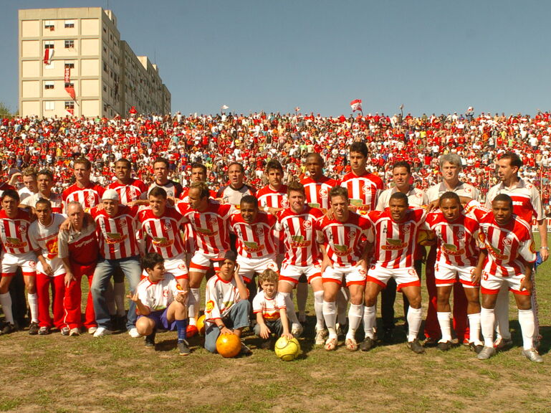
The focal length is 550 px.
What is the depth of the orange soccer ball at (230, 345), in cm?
598.8
